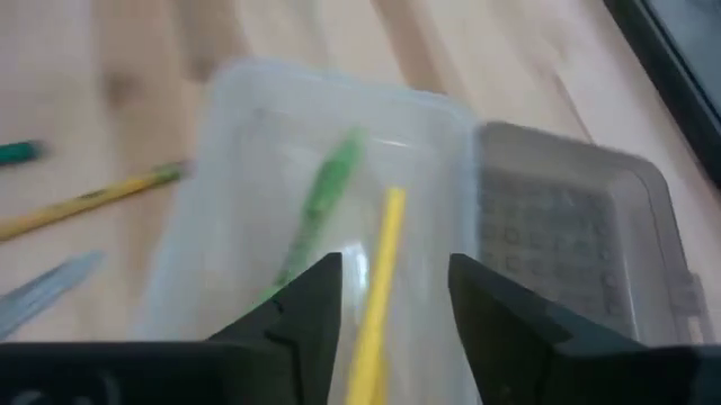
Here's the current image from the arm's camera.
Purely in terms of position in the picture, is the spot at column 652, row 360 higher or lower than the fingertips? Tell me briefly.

The spot at column 652, row 360 is lower in the picture.

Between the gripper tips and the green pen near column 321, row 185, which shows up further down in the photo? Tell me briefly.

The gripper tips are further down in the photo.

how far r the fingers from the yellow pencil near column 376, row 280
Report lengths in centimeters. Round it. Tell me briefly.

Something like 8 cm.

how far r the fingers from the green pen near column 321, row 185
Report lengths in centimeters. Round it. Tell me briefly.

Something like 10 cm.

